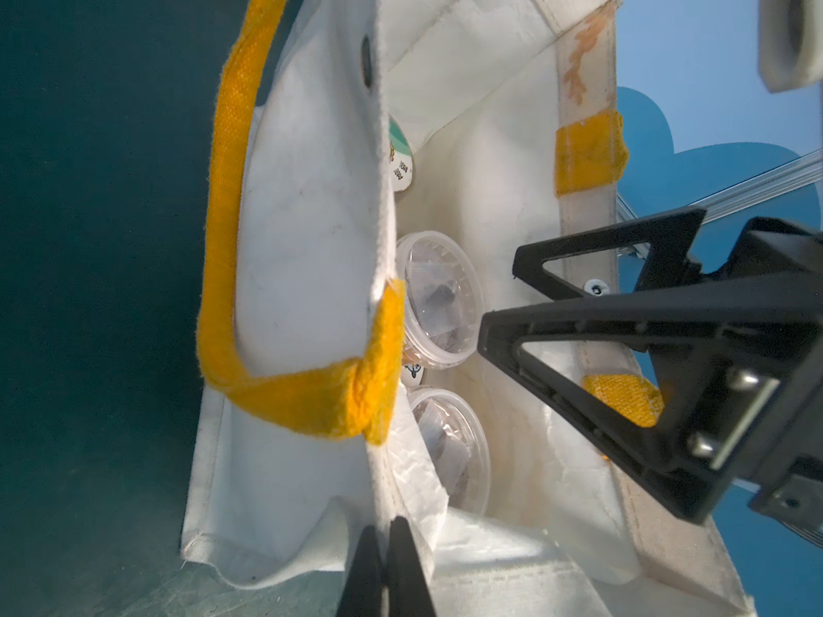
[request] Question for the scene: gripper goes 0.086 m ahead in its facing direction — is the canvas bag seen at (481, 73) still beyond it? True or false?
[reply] True
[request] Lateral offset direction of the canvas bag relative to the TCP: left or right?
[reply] Right
